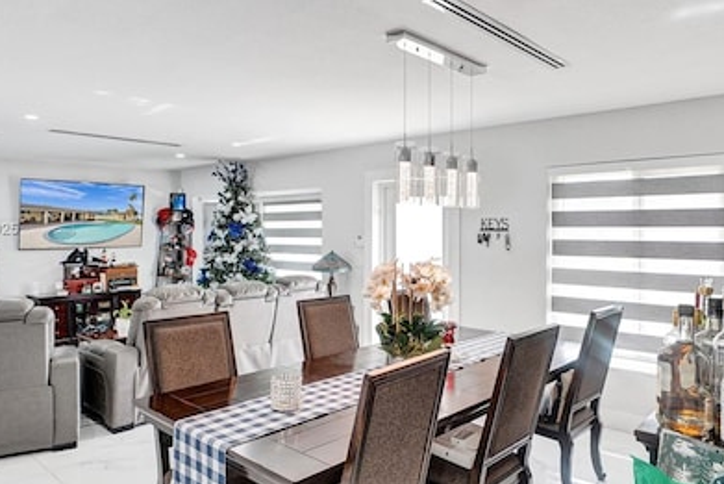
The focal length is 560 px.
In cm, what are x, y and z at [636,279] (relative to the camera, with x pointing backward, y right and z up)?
(-419, 209, -28)

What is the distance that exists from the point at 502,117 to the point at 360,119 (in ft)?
3.79

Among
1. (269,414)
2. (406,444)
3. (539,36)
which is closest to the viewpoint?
(406,444)

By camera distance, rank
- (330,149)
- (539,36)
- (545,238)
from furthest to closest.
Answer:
(330,149)
(545,238)
(539,36)

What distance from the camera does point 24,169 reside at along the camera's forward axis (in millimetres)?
7300

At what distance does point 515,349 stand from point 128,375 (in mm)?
3107

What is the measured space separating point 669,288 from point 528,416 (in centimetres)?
218

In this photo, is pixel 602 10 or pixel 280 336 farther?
pixel 280 336

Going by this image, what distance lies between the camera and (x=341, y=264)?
241 inches

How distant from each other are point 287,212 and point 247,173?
0.77 meters

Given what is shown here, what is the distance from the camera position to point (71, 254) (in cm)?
760

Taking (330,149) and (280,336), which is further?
(330,149)

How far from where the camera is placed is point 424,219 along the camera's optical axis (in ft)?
19.0

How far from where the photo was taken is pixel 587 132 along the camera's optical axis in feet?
14.0

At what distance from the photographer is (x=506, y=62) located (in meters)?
2.98

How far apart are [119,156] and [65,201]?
1.21m

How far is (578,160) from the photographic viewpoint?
433 centimetres

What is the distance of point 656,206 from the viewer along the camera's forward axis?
4060 millimetres

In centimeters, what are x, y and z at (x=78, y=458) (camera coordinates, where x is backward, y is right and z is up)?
(-366, -182, -139)

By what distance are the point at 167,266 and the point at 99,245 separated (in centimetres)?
98

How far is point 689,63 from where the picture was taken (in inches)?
116

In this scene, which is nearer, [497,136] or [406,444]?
[406,444]

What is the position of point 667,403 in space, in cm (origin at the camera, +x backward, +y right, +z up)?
(-141, 78, -41)
